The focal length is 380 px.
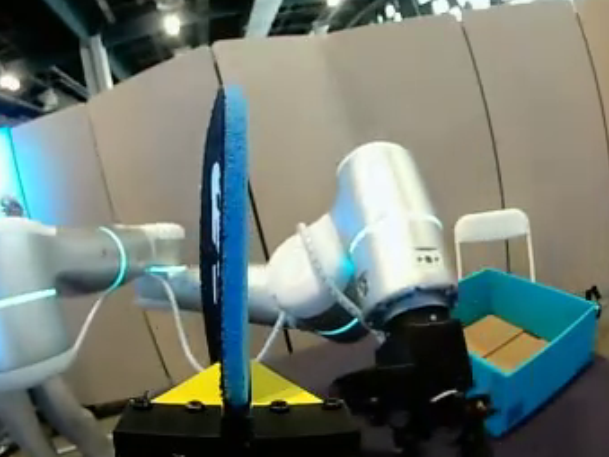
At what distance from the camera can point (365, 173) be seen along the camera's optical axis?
0.390m

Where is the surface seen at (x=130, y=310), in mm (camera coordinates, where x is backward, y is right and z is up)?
(-1962, -983, -476)

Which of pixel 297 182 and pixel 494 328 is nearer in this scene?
pixel 494 328

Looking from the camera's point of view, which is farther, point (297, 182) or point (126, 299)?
point (126, 299)

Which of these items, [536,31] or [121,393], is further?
[121,393]

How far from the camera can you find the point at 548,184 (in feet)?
6.247

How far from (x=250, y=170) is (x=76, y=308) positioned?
1.233 m

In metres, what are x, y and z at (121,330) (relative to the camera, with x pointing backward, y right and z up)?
(-1.959, -1.048, -0.603)

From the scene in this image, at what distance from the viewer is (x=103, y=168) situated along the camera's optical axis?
70.44 inches

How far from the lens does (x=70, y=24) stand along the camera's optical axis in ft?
12.242

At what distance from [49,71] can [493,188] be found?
6.145 m

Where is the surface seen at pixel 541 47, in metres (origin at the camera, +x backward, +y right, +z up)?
(-1.685, 1.416, 1.001)

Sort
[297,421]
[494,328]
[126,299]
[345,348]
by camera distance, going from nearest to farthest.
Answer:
1. [297,421]
2. [494,328]
3. [345,348]
4. [126,299]

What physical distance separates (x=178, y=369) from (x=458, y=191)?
1.925m

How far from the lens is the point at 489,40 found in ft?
5.852

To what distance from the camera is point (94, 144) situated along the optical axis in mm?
1754

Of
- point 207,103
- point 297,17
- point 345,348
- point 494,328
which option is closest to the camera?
point 494,328

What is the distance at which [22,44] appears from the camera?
12.112 feet

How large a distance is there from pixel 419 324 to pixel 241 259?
0.242m

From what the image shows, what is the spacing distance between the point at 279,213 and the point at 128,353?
125.0 cm

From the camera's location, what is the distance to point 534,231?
200.4 centimetres

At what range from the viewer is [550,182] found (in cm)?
189.6

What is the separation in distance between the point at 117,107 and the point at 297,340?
1.523 meters
